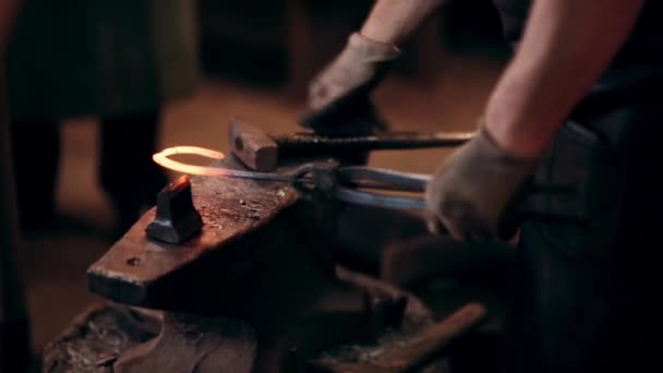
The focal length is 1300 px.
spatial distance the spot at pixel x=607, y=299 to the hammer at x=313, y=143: 0.46 m
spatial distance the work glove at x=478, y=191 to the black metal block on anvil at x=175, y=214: 0.37 m
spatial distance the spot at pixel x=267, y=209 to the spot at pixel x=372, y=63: 0.32 m
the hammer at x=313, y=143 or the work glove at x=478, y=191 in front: The work glove
